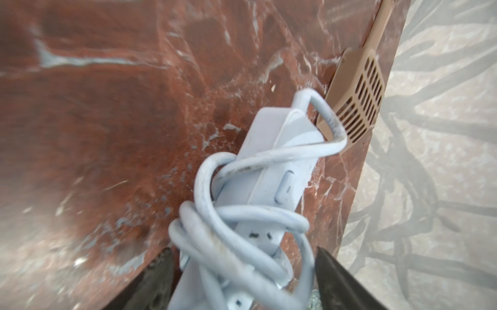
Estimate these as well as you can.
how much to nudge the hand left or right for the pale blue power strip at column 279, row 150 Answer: Right by 1.7 centimeters.
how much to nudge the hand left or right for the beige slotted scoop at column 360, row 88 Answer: Right by 12.2 centimeters.
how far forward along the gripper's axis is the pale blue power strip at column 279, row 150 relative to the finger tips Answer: 1.4 centimeters.
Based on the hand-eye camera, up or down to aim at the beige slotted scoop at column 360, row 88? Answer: Up.
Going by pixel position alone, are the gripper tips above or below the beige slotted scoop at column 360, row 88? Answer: Below.
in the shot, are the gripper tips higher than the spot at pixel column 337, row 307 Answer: Yes.
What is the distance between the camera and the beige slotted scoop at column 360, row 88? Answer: 18.4 centimeters.
